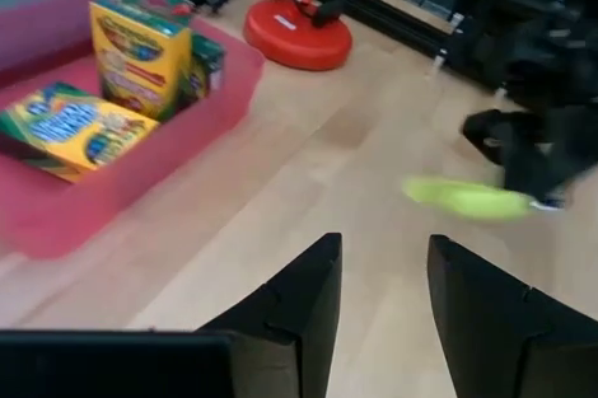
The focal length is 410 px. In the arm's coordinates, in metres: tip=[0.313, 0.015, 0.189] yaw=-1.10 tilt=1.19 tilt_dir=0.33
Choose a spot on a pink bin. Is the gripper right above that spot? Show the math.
Pink bin: pixel (17, 48)
Going straight down, the gripper lands: below the picture
Error right in the picture ~ -0.262 m
Error up in the picture ~ 0.278 m
Picture right, in the arm's axes = (cos(yaw), sin(yaw)) = (cos(-1.10), sin(-1.10)) = (0.454, -0.891)
Picture up, in the arm's axes = (-sin(yaw), cos(yaw)) = (0.891, 0.454)
Move = error right * picture right + error up * picture up = -0.262 * (0.454, -0.891) + 0.278 * (0.891, 0.454) = (0.129, 0.360) m
Target = tip + move = (0.313, 0.015) + (0.129, 0.360) = (0.442, 0.375) m
Distance to move = sqrt(0.129**2 + 0.360**2) = 0.382 m
Lined up (within 0.02 m)? 0.382 >= 0.02, so no
